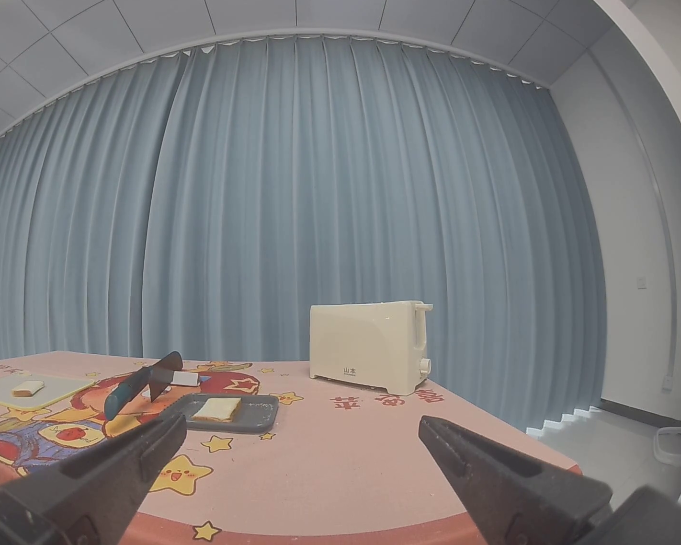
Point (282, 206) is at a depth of 49.6 inches.
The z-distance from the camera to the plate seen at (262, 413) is 12.2 inches.
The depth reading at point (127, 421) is 8.8 inches.
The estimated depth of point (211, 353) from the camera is 44.0 inches.
